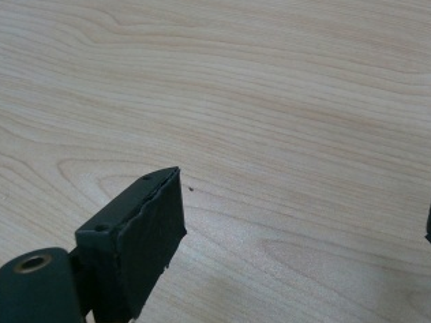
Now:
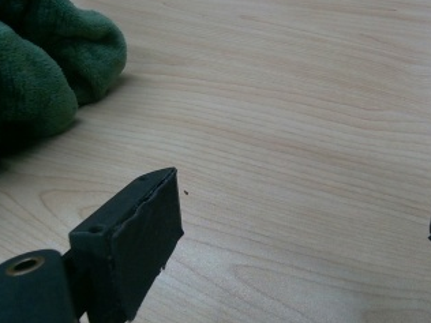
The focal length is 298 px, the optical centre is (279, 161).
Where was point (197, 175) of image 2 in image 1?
[220, 143]
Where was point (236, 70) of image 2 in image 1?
[258, 30]
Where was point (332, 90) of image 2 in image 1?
[365, 52]
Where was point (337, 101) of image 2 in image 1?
[371, 64]
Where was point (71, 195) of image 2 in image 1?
[89, 164]
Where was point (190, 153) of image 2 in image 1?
[212, 120]
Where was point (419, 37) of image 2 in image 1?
out of view
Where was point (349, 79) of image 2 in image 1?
[384, 39]
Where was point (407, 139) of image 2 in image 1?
out of view
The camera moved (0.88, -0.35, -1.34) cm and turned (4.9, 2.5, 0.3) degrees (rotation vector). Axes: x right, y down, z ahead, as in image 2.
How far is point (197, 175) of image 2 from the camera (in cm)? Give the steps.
In image 1: (220, 143)
Lens distortion: small
Without the rotation = (220, 143) rotated by (-4.9, -2.5, -0.3) degrees = (206, 169)
Disparity in x = 206 − 197 = 9 px, too small to triangulate
Estimated depth ≈ 16.6 cm
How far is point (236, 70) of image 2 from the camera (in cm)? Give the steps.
In image 1: (258, 30)
Lens distortion: small
Without the rotation = (258, 30) rotated by (-4.9, -2.5, -0.3) degrees = (245, 59)
Disparity in y = 59 − 70 = -11 px
Pixels from centre = 59 − 161 = -102 px
Depth = (focal length × move down − pixels from centre × move ahead) / disparity = (298 × (-0.35) − (-102) × (-1.34)) / (-11) = (-104.3 − 136.68) / (-11) = -240.98 / (-11) = 21.9 cm
